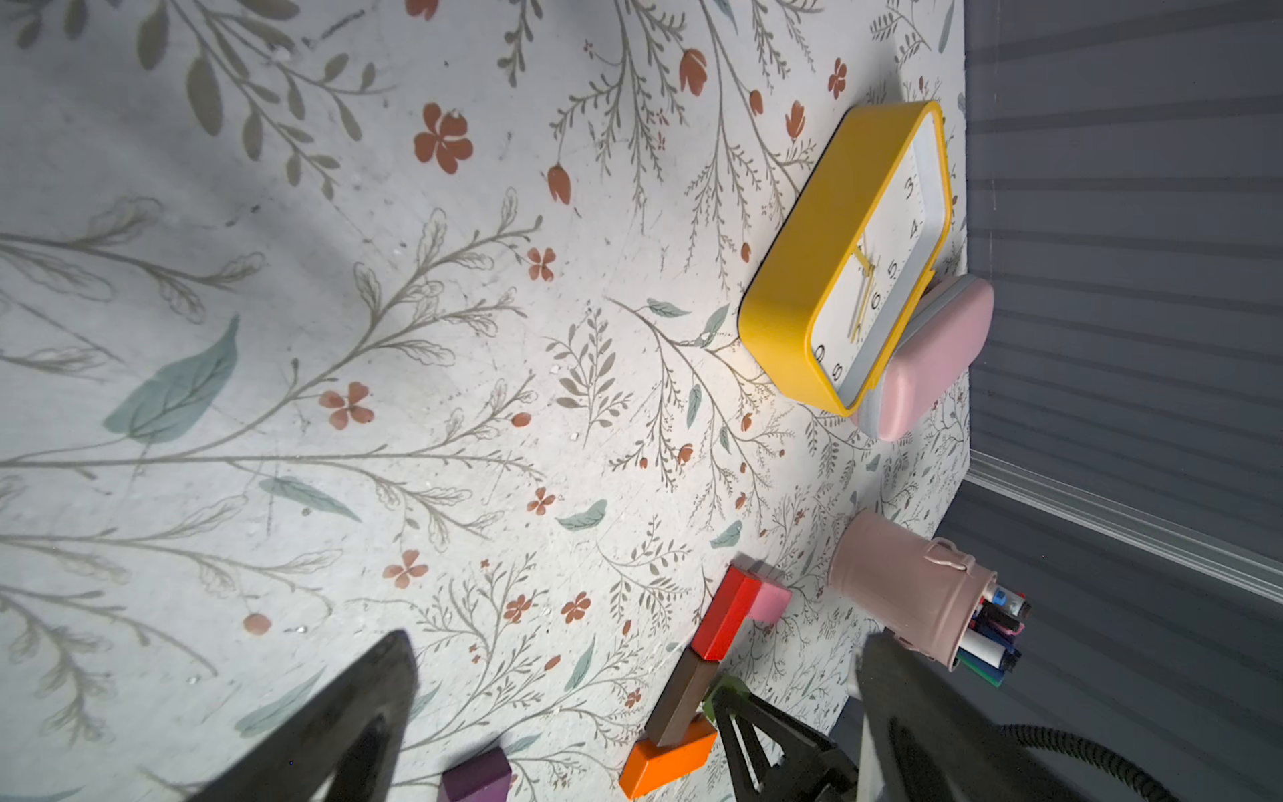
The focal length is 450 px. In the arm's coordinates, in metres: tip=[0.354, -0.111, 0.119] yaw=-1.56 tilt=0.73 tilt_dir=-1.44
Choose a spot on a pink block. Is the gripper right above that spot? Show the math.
Pink block: at (772, 599)
Spot straight below the gripper: (458, 466)
Offset right in the picture ~ 0.205 m
Offset up in the picture ~ -0.180 m
Picture right, in the arm's axes = (cos(yaw), sin(yaw)) = (cos(-1.56), sin(-1.56)) = (0.011, -1.000)
Picture up, in the arm's axes = (-sin(yaw), cos(yaw)) = (1.000, 0.011)
Move = offset right * picture right + offset up * picture up = 0.205 * (0.011, -1.000) + (-0.180) * (1.000, 0.011) = (-0.178, -0.207) m
Target = tip + move = (0.354, -0.111) + (-0.178, -0.207) = (0.176, -0.318) m
Distance to move = sqrt((-0.178)**2 + (-0.207)**2) = 0.273 m
Lined up (within 0.02 m)? 0.273 >= 0.02, so no
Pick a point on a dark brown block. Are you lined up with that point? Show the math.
Dark brown block: at (674, 711)
Spot straight below the gripper: (458, 466)
Offset right in the picture ~ 0.106 m
Offset up in the picture ~ -0.210 m
Picture right, in the arm's axes = (cos(yaw), sin(yaw)) = (cos(-1.56), sin(-1.56)) = (0.011, -1.000)
Picture up, in the arm's axes = (-sin(yaw), cos(yaw)) = (1.000, 0.011)
Move = offset right * picture right + offset up * picture up = 0.106 * (0.011, -1.000) + (-0.210) * (1.000, 0.011) = (-0.209, -0.108) m
Target = tip + move = (0.354, -0.111) + (-0.209, -0.108) = (0.145, -0.219) m
Distance to move = sqrt((-0.209)**2 + (-0.108)**2) = 0.235 m
Lined up (within 0.02 m)? 0.235 >= 0.02, so no
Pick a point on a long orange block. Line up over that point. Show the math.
Long orange block: at (657, 764)
Spot straight below the gripper: (458, 466)
Offset right in the picture ~ 0.090 m
Offset up in the picture ~ -0.244 m
Picture right, in the arm's axes = (cos(yaw), sin(yaw)) = (cos(-1.56), sin(-1.56)) = (0.011, -1.000)
Picture up, in the arm's axes = (-sin(yaw), cos(yaw)) = (1.000, 0.011)
Move = offset right * picture right + offset up * picture up = 0.090 * (0.011, -1.000) + (-0.244) * (1.000, 0.011) = (-0.243, -0.093) m
Target = tip + move = (0.354, -0.111) + (-0.243, -0.093) = (0.111, -0.204) m
Distance to move = sqrt((-0.243)**2 + (-0.093)**2) = 0.260 m
Lined up already (within 0.02 m)? 0.260 >= 0.02, so no
